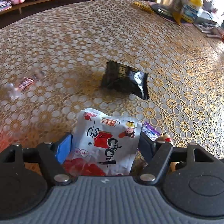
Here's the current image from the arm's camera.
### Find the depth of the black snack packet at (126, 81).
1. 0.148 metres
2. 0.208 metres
2. 0.208 metres

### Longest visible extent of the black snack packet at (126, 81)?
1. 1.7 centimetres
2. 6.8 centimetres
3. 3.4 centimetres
2. 6.8 centimetres

